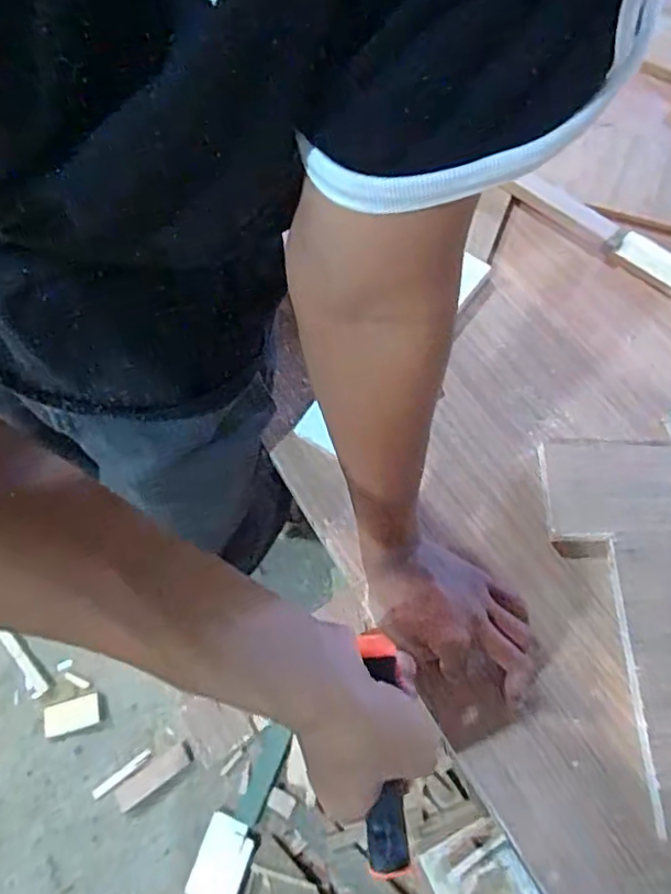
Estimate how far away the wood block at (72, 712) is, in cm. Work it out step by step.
Edge pixels: (43, 726), (101, 707)
Physical size ≈ 11.2 cm
Size in the image = √((101 - 43)² + (726 - 707)²) = 61 px
Focal length ≈ 620 px
Depth = focal length × physical size / size in the image = 620 × 11.2 / 61 = 113.8 cm
